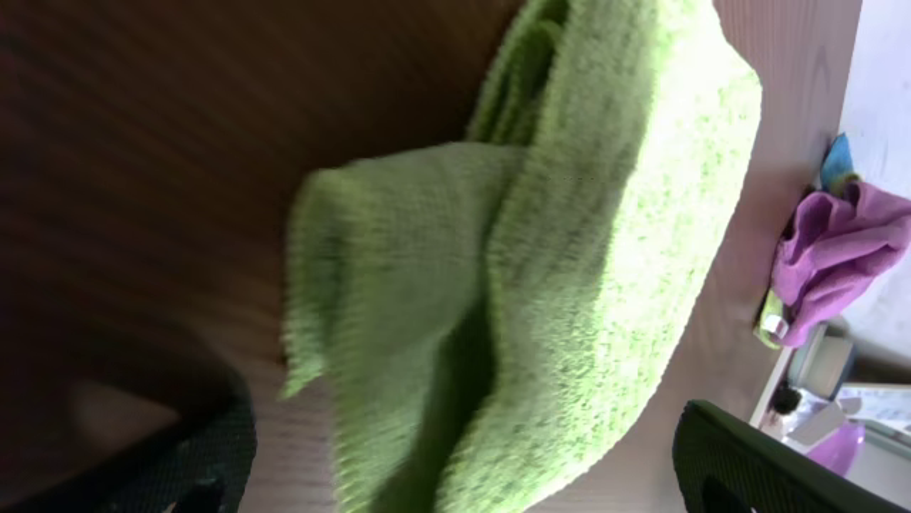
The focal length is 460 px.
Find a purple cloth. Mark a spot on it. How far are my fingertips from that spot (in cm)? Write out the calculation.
Where the fingertips would meet: pixel (454, 421), depth ≈ 9.5 cm
Purple cloth: pixel (846, 244), depth ≈ 48.7 cm
Forward = object depth − fingertip depth = 48.7 − 9.5 = 39.2 cm
Right of the fingertips ≈ 41.4 cm
Down from the fingertips ≈ -4.8 cm
Total distance = √(forward² + right² + down²) = √(39.2² + 41.4² + (-4.8)²) = 57.2 cm
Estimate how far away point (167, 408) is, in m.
0.09
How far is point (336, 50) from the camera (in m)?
0.09
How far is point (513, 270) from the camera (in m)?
0.09
